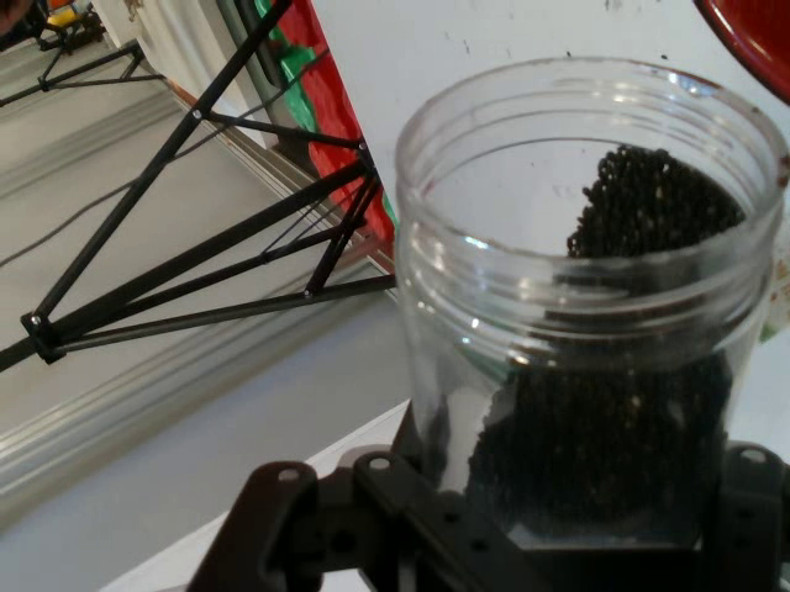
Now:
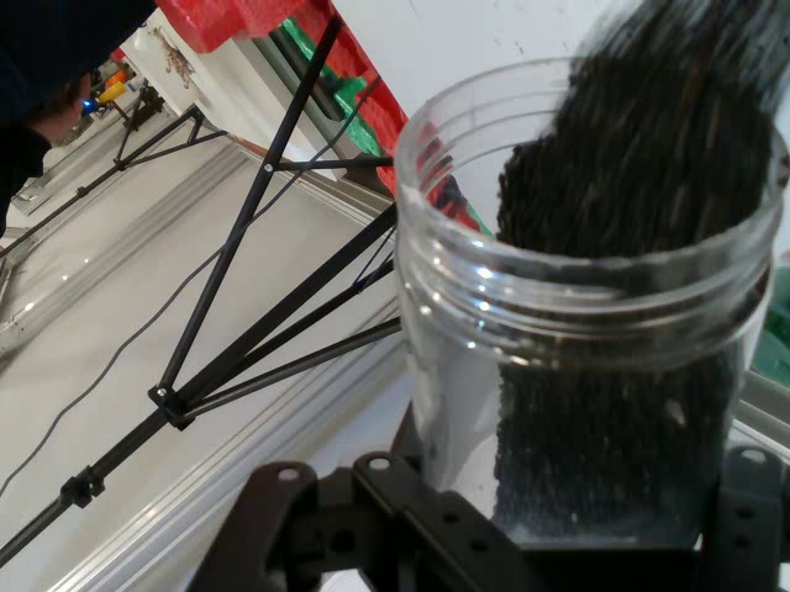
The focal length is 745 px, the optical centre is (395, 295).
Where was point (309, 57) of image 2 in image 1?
[261, 15]
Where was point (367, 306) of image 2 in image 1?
[271, 279]
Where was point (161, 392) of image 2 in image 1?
[35, 320]
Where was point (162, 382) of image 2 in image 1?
[38, 310]
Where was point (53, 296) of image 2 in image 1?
out of view
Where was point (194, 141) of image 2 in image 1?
[128, 78]
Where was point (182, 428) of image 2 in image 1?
[50, 362]
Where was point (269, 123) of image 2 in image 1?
[209, 76]
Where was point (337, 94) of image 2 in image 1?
[284, 61]
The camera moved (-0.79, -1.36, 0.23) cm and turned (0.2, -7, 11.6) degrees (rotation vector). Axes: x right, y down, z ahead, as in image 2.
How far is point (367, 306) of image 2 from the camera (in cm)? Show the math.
Same point in image 1: (271, 279)
Lens distortion: small
Corrected for the turn = (271, 279) rotated by (-0.2, 7, -11.6) degrees = (362, 298)
Shift in y = 298 - 306 = -8 px, too small to triangulate
Estimated depth: about 121.5 cm
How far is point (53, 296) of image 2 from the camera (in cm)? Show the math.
Same point in image 1: out of view, so can't triangulate
Estimated depth: about 243.6 cm
